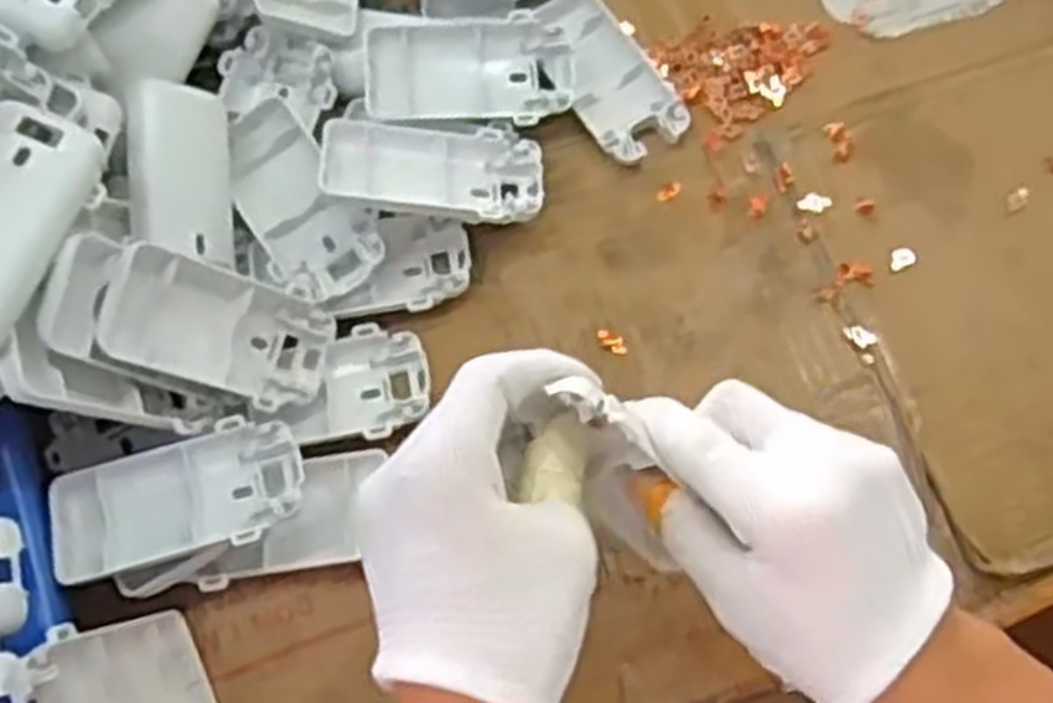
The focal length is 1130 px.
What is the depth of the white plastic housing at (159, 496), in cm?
44.8
